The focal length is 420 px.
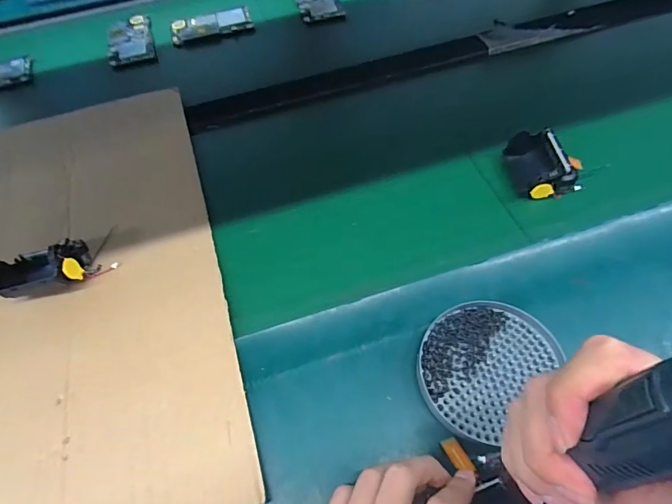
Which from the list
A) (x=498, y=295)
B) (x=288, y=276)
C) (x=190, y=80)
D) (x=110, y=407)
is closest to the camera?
(x=110, y=407)

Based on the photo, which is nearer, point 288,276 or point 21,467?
point 21,467

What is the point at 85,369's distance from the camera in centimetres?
36.6

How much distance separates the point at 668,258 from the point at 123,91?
71.3 cm

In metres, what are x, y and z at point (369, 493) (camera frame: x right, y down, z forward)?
(0.021, 0.156, 0.266)

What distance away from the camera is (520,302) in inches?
15.17

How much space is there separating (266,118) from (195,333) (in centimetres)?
32.3

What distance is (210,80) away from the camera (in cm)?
68.1

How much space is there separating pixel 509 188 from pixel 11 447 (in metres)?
0.523

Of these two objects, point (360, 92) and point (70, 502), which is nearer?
point (70, 502)

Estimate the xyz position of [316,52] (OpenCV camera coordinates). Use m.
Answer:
(-0.033, -0.328, 0.703)

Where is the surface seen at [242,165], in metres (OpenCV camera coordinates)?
(-0.127, -0.117, 0.570)

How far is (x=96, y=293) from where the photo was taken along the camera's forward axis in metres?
0.408

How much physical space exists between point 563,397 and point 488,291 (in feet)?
0.735

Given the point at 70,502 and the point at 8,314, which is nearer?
the point at 70,502

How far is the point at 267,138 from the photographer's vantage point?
580 mm

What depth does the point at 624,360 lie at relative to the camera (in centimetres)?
16.7

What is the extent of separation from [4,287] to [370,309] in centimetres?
34.3

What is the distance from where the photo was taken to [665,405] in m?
0.135

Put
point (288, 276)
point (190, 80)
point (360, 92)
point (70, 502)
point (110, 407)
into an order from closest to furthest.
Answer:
point (70, 502) → point (110, 407) → point (288, 276) → point (360, 92) → point (190, 80)

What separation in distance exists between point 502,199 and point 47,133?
21.35 inches

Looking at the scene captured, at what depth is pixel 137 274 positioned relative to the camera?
1.372ft

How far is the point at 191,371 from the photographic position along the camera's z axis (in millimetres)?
357
